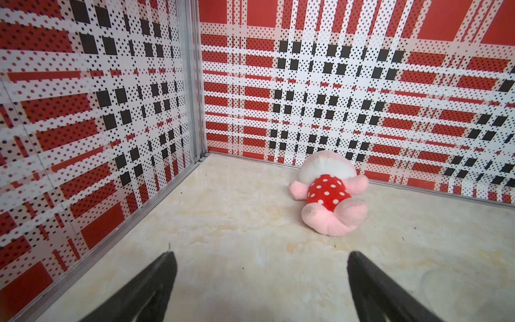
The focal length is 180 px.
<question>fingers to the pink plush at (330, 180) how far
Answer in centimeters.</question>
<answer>~25.9 cm.</answer>
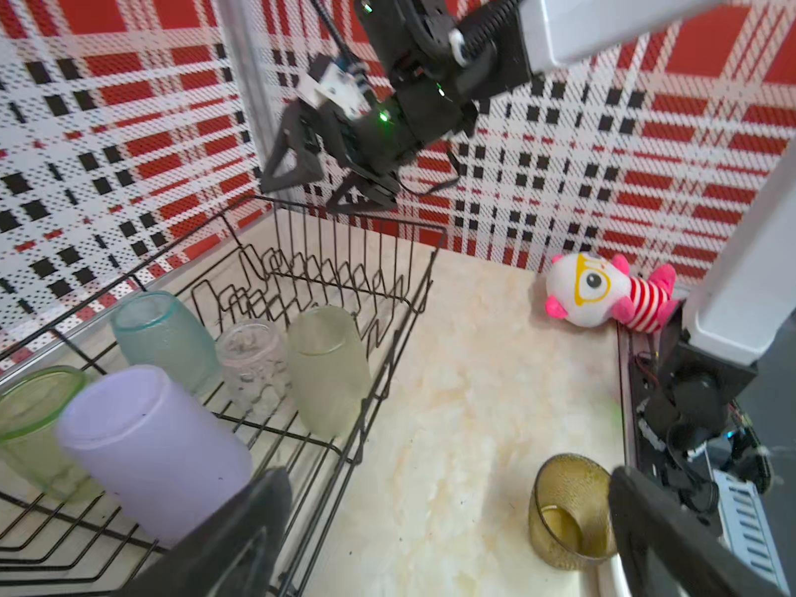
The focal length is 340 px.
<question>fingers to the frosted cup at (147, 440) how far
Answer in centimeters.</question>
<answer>~23.8 cm.</answer>
